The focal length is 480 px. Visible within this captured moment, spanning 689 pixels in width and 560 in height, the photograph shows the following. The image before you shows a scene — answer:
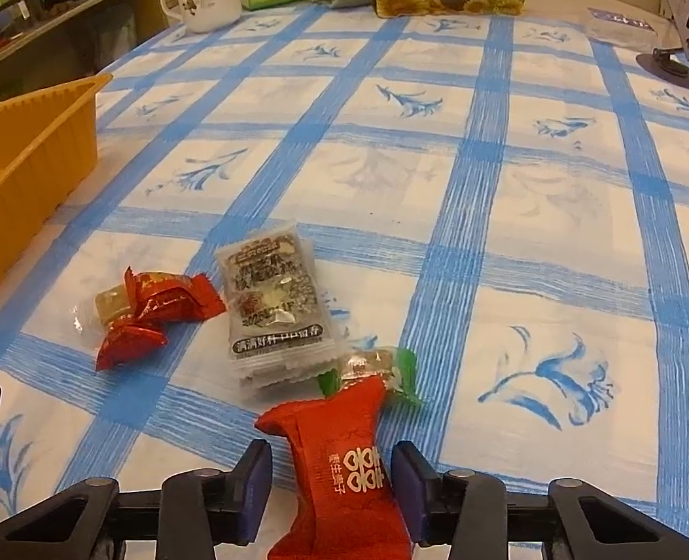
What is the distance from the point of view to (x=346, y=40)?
485mm

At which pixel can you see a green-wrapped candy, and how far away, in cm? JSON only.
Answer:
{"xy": [384, 370], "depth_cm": 18.2}

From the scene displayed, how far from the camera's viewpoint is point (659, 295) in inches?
8.32

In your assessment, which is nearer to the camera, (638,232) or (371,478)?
(371,478)

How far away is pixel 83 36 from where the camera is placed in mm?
1210

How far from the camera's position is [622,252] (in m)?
0.233

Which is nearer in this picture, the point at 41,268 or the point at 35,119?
the point at 41,268

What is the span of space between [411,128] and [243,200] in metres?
0.129

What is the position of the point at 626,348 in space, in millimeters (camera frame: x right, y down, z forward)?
(127, 27, 193)

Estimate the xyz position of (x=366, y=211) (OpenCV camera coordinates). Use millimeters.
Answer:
(12, -38, 272)

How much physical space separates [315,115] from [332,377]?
0.239 m

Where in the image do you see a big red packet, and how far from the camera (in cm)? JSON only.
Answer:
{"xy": [341, 471], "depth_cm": 14.4}

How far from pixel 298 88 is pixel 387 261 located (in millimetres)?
231

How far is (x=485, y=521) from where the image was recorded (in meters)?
0.072

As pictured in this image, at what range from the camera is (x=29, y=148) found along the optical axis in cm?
26.2

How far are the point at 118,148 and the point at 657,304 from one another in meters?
0.403

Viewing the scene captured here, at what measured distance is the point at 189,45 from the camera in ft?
1.836

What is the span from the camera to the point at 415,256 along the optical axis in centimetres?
24.4
